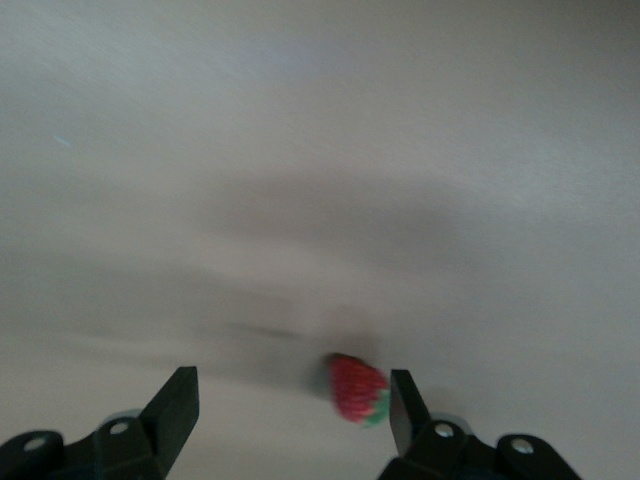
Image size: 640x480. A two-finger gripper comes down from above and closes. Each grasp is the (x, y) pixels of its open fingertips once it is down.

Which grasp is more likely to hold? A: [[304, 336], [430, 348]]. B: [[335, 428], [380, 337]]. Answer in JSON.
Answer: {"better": "B", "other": "misses"}

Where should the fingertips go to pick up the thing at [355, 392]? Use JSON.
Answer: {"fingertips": [[313, 385], [394, 381]]}

